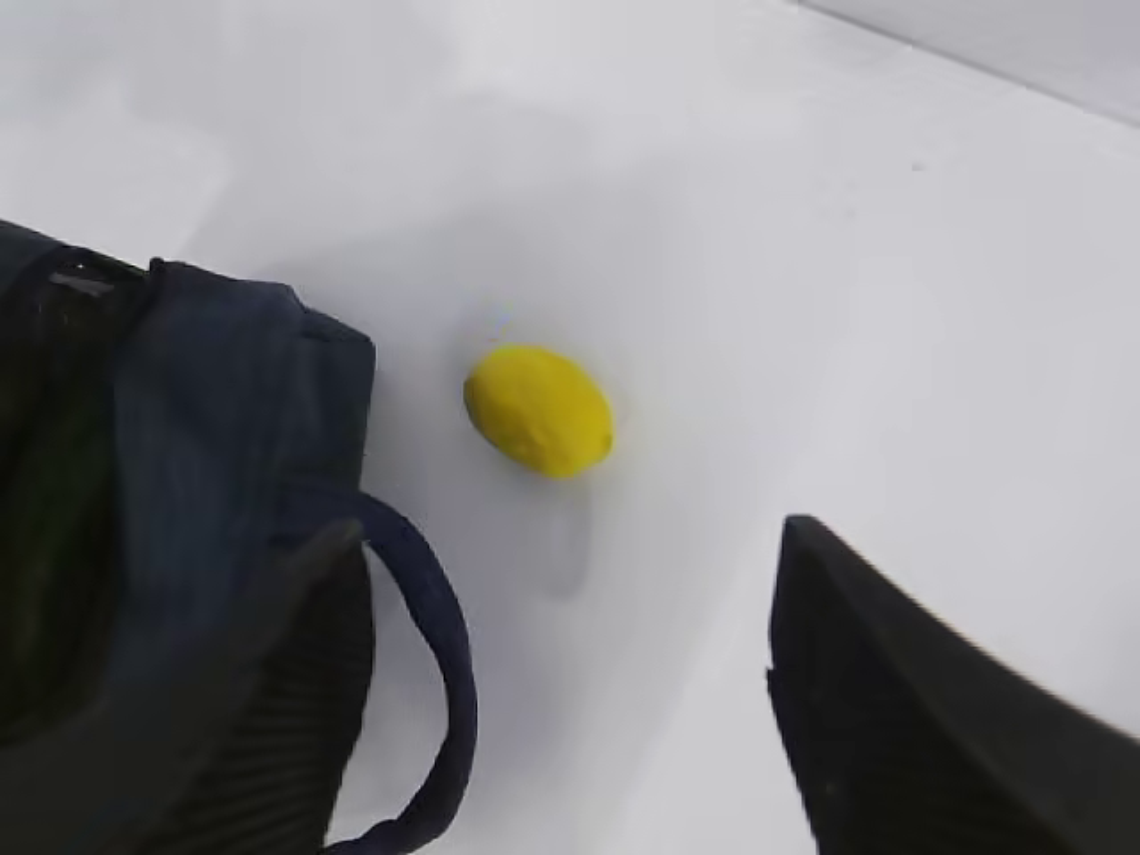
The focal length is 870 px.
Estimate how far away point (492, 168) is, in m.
0.443
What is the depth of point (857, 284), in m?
0.421
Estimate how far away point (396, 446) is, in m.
0.416
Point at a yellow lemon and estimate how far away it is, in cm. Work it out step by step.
Location: (538, 408)
Edge pixels: (501, 451), (583, 369)
Size in the image = sqrt((583 - 501)**2 + (451 - 369)**2) = 116 px
Real size ~ 5.4 cm
Distance = focal length * real size / size in the image = 870 * 5.4 / 116 = 40.5 cm
